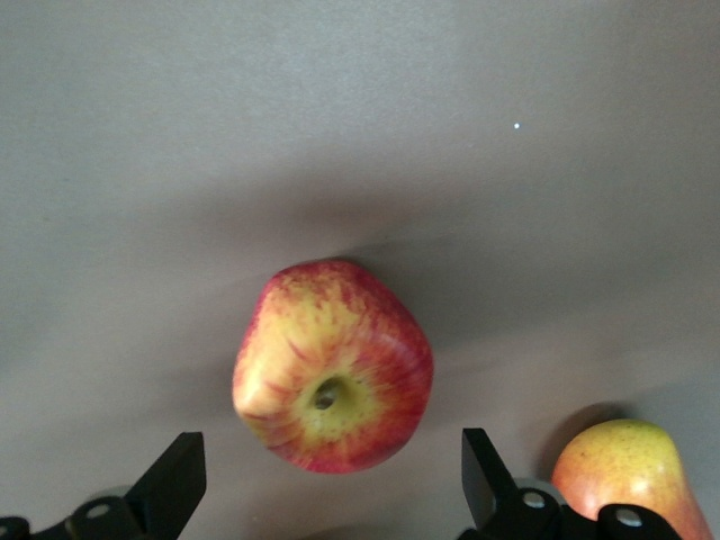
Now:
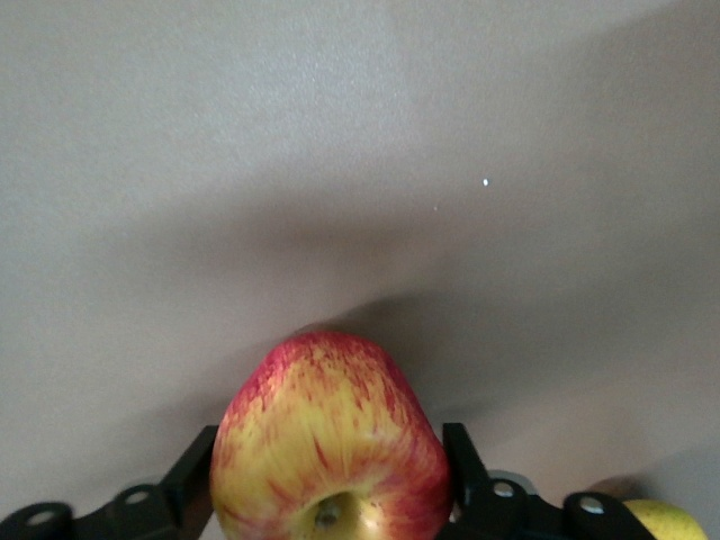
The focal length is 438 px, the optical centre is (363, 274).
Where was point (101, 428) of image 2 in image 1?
[163, 322]
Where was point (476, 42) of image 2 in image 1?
out of view
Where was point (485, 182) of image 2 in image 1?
[516, 126]
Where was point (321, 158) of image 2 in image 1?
[375, 92]
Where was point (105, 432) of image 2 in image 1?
[165, 327]
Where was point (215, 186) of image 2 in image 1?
[280, 111]
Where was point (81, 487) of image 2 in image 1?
[141, 374]
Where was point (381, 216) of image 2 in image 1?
[423, 150]
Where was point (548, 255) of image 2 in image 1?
[565, 197]
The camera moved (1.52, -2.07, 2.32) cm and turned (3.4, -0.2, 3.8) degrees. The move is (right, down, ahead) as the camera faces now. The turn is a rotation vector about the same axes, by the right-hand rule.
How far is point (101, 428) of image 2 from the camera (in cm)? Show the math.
Same point in image 1: (163, 322)
Lens distortion: small
Without the rotation = (163, 322) rotated by (-3.4, 0.2, -3.8) degrees = (168, 362)
Shift in x = 168 - 101 = 67 px
Pixels from centre = 168 - 363 = -195 px
Depth = (focal length × move right - pixels from centre × move ahead) / shift = (438 × 1.52 - (-195) × 2.32) / 67 = (665.76 - (-452.4)) / 67 = 1118.16 / 67 = 16.7 cm
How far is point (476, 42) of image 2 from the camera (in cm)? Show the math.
Same point in image 1: out of view, so can't triangulate
Estimated depth ≈ 14.5 cm
